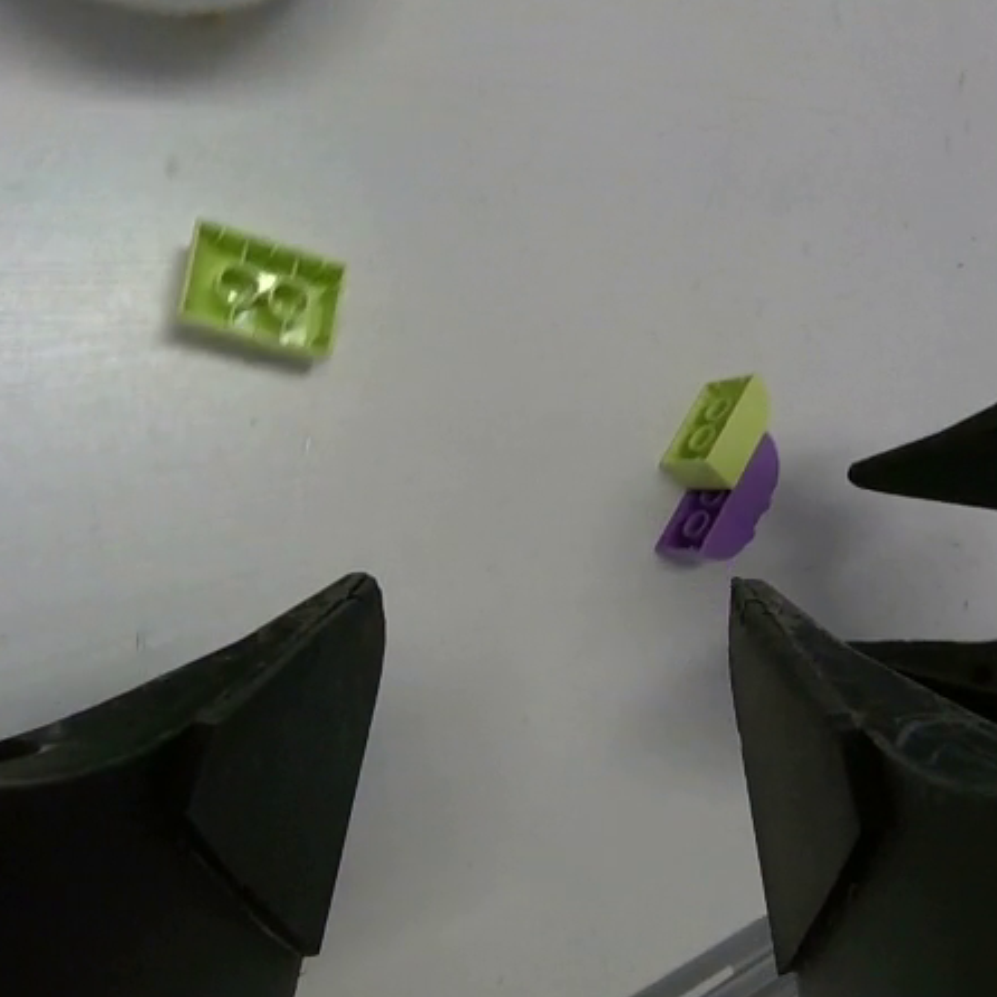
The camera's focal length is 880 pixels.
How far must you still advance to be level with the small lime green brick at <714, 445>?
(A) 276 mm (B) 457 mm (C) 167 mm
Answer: (C) 167 mm
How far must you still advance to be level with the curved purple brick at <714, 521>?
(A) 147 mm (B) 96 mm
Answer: (A) 147 mm
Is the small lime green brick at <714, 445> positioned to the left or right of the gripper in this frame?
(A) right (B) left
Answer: (A) right
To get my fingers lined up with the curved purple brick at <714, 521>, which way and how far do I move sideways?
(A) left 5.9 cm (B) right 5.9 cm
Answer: (B) right 5.9 cm
